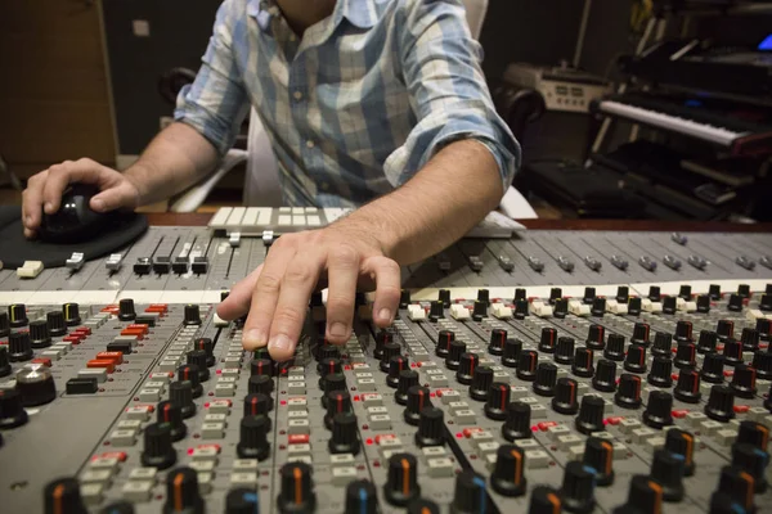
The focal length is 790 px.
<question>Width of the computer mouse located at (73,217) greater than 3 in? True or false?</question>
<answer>False</answer>
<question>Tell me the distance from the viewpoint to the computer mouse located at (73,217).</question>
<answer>36.6 in</answer>
